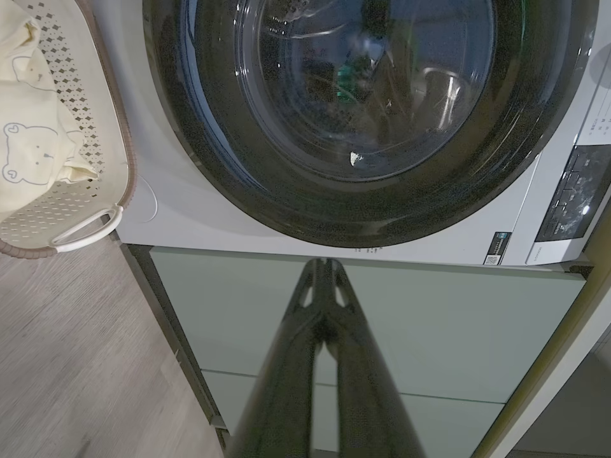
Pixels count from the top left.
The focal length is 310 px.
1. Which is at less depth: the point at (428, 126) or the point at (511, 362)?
point at (428, 126)
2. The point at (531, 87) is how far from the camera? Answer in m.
0.314
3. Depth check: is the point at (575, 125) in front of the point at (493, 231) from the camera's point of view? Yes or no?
Yes
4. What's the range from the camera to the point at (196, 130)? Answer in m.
0.416
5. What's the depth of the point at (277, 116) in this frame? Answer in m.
0.441
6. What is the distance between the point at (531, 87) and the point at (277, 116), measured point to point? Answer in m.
0.314
